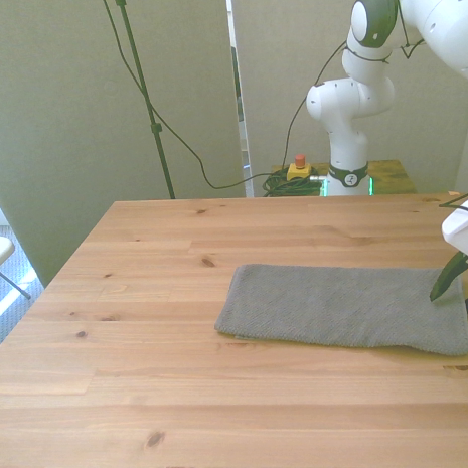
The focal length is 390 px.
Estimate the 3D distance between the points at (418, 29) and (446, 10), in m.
0.143
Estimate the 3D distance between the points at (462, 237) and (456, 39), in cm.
31.3
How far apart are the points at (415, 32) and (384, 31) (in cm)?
6.9
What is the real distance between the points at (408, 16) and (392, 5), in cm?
3.5
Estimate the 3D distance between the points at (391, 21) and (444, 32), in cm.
13.0
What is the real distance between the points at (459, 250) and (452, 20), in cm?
35.4
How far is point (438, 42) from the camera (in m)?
0.636
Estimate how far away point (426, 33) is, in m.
0.659
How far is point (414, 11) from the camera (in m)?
0.680
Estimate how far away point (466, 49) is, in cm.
61.8
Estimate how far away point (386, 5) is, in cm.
70.4
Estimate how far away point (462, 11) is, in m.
0.598
